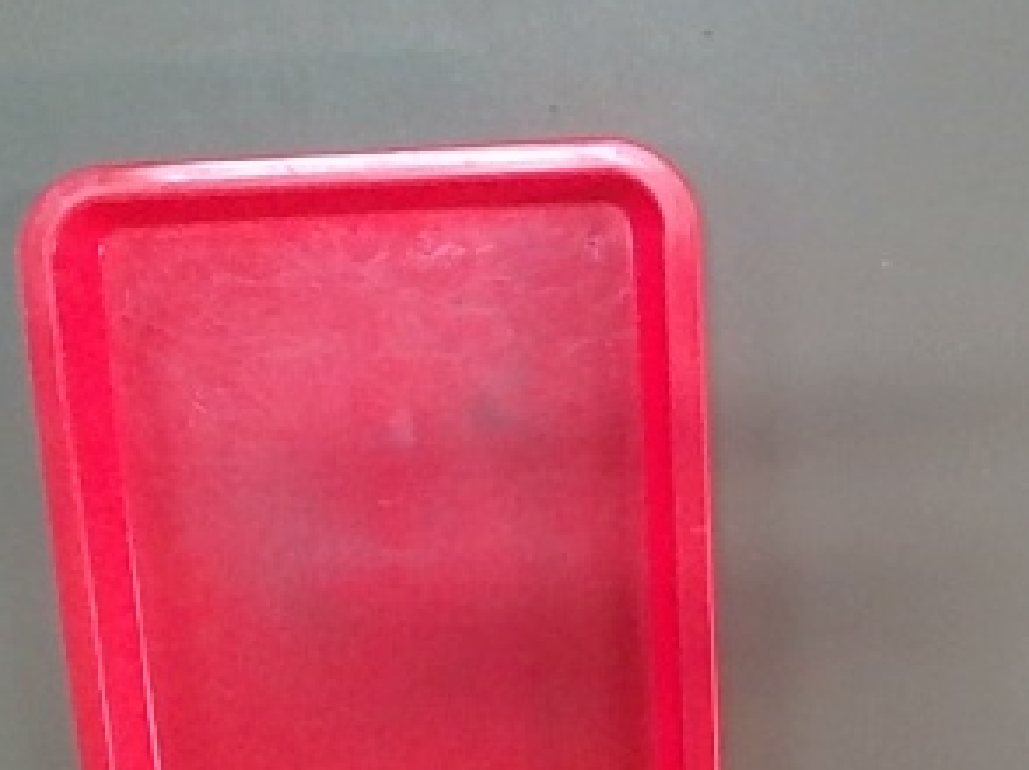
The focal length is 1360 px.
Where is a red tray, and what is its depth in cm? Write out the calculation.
Pixel: (376, 404)
Edge pixels: (58, 565), (708, 532)
Apparent span = sqrt((708 - 58)**2 + (565 - 532)**2) = 651 px
True span ~ 26.4 cm
Depth = focal length * true span / apparent span = 1360 * 26.4 / 651 = 55.2 cm
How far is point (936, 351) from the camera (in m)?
0.567
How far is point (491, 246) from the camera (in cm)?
55.5
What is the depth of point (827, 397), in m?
0.570
